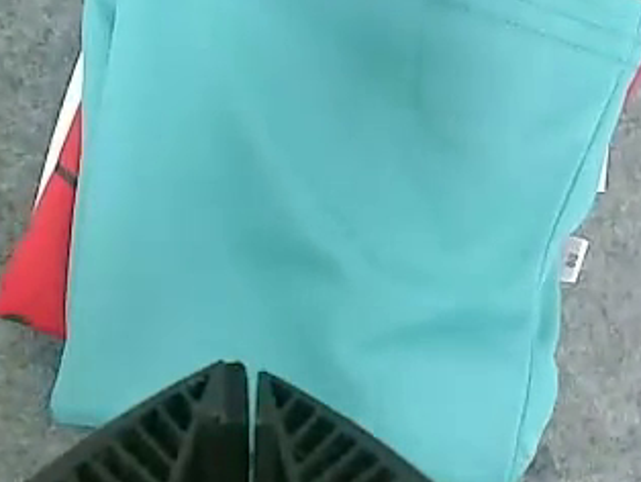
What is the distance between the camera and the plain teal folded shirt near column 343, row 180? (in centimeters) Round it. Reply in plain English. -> The plain teal folded shirt near column 343, row 180 has a depth from the camera of 26 cm.
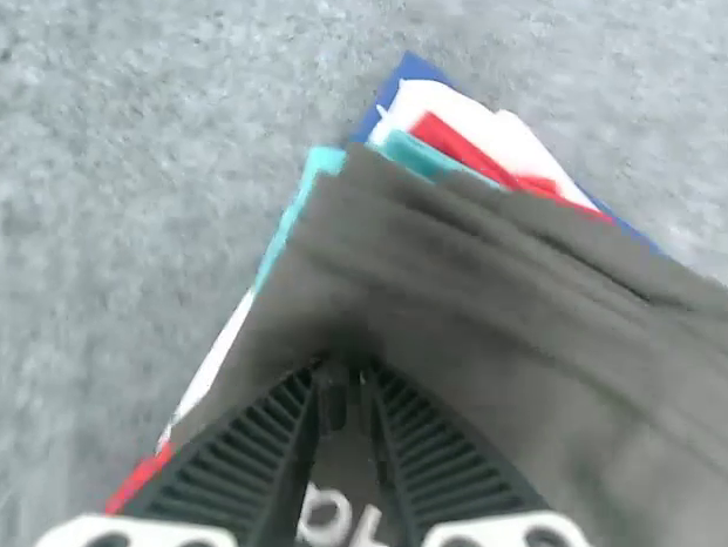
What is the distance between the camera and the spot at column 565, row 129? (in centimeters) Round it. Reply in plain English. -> The spot at column 565, row 129 has a depth from the camera of 24 cm.
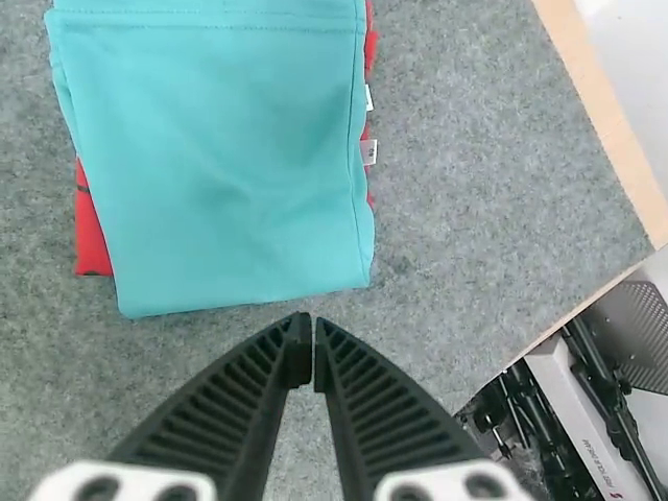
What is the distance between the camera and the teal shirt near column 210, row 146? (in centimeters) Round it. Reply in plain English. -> The teal shirt near column 210, row 146 has a depth from the camera of 24 cm.
